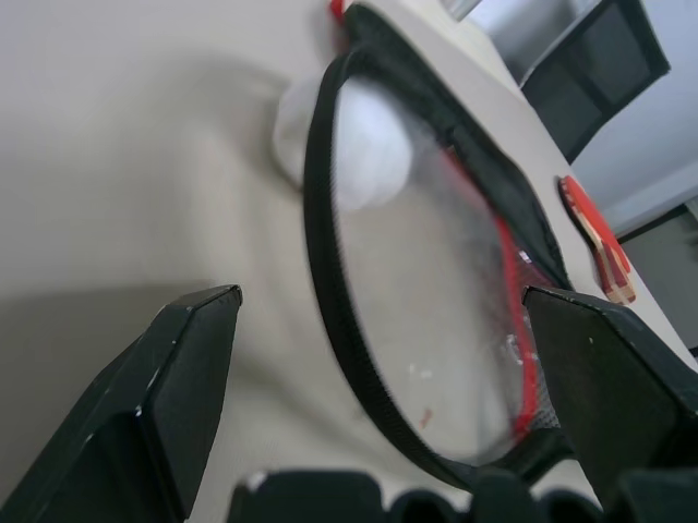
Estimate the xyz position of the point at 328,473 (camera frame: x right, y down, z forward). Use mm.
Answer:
(-3, 26, 54)

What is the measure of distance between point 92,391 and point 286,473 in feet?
0.103

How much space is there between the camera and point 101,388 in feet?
0.200

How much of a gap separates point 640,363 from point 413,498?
4.0 cm

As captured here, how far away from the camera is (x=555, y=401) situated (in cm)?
9.0

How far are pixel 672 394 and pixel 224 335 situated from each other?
0.078m

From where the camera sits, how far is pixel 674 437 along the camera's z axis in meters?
0.060

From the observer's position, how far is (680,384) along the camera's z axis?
0.061 meters

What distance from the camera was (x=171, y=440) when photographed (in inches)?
2.49

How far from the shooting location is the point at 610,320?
7.3cm

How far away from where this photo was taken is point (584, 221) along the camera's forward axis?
22.18 inches

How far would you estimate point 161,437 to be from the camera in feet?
0.198

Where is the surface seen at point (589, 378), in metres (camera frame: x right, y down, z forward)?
(0.043, 0.021, 0.076)

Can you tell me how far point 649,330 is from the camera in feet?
0.234

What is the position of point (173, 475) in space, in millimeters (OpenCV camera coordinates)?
(-26, 32, 64)
